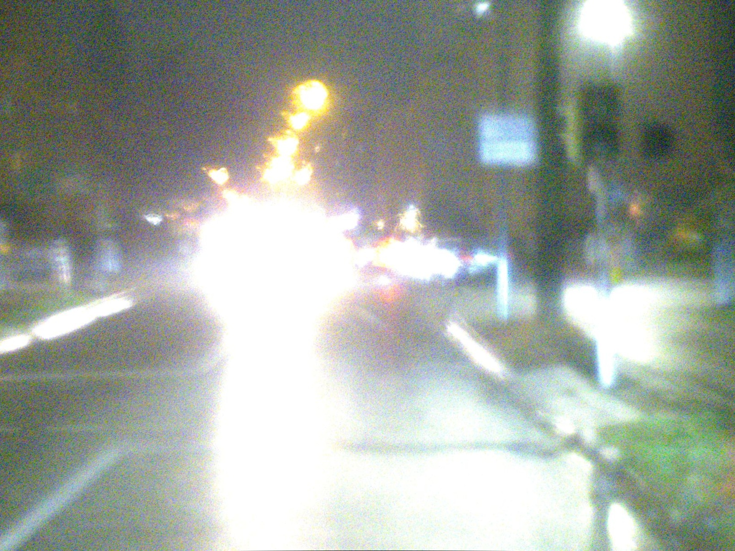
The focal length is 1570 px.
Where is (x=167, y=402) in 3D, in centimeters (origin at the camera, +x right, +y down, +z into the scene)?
(-184, 117, 1451)

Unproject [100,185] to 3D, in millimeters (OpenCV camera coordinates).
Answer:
(-6327, -2127, 37345)

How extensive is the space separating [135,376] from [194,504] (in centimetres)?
849

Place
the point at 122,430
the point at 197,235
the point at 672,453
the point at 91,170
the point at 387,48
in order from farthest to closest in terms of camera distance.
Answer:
the point at 197,235
the point at 91,170
the point at 387,48
the point at 122,430
the point at 672,453

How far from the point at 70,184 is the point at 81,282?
7.59 ft

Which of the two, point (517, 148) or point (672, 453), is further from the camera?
point (517, 148)

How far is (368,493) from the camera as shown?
923 centimetres

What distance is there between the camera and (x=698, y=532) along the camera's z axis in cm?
801

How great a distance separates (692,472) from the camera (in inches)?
364

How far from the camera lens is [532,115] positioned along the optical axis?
82.2 feet

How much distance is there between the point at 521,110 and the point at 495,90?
20.3 inches

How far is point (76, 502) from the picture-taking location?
30.0 ft

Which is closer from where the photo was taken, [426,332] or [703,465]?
[703,465]

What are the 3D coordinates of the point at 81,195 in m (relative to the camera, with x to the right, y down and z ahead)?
(-6.83, -1.90, 37.54)

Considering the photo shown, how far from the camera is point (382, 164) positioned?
82.8 feet

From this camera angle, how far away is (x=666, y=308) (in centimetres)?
2479

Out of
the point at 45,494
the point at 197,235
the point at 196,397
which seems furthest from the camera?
the point at 197,235

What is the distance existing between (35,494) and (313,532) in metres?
2.04

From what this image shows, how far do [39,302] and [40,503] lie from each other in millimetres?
23468

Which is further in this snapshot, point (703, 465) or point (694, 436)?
point (694, 436)

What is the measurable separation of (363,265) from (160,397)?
1435 inches

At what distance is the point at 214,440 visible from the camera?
11.9m

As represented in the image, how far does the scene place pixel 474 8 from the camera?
24945mm
